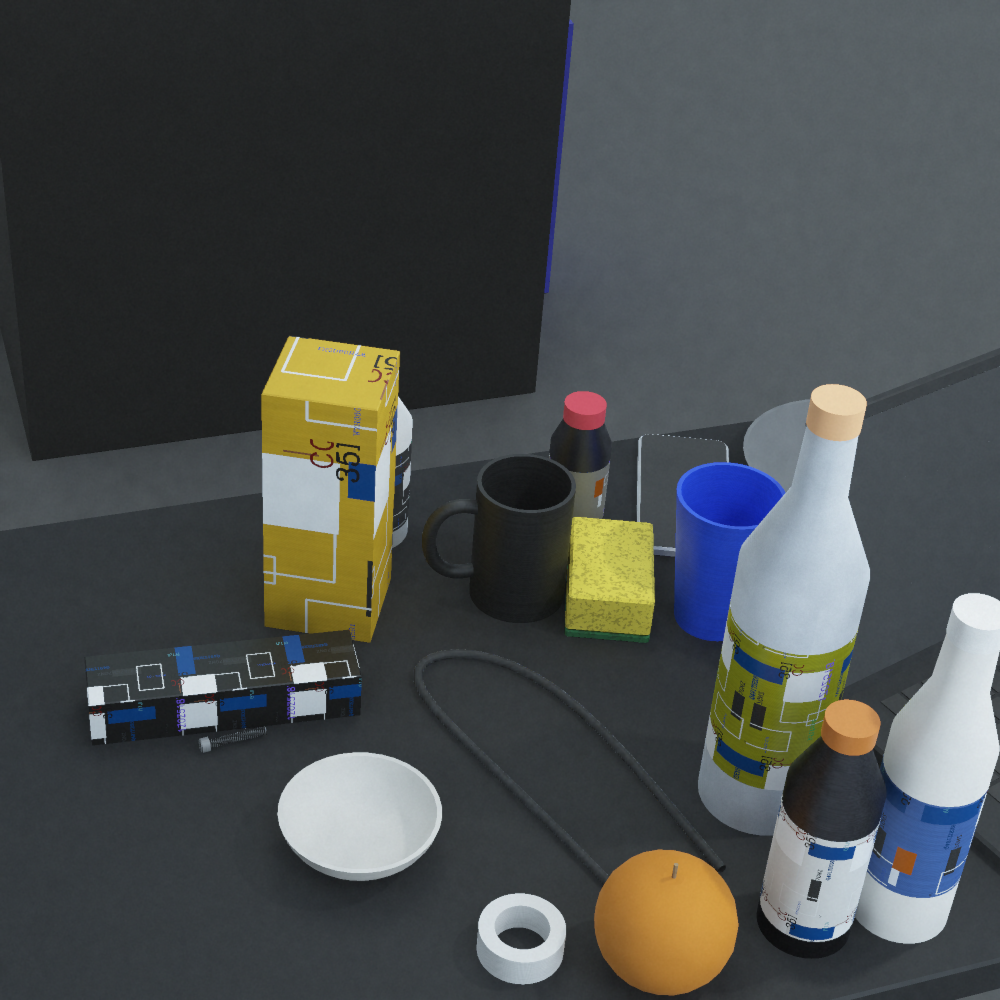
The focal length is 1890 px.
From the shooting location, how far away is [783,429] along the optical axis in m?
1.507

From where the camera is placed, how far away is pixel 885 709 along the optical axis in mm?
1255

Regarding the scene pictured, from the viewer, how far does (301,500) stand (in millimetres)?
1228

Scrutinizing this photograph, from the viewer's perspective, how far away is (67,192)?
107.40 inches

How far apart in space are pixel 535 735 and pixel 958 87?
136.85 inches

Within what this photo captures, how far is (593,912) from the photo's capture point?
43.91 inches

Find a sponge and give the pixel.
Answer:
(610, 580)

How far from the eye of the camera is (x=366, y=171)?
2.867 meters

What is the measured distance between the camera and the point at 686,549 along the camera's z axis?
127.8cm

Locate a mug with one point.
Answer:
(513, 539)

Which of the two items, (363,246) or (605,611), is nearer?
(605,611)

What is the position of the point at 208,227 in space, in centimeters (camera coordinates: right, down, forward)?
(-43.7, -40.9, 283.6)

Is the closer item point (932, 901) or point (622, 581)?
point (932, 901)

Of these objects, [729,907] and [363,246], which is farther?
[363,246]

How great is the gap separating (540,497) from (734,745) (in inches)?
10.49

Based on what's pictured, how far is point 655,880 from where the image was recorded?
1041 mm

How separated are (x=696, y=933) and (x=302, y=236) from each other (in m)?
2.019

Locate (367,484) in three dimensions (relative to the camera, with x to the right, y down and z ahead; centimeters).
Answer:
(-8.5, -1.0, 121.2)

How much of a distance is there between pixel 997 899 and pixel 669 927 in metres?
0.240
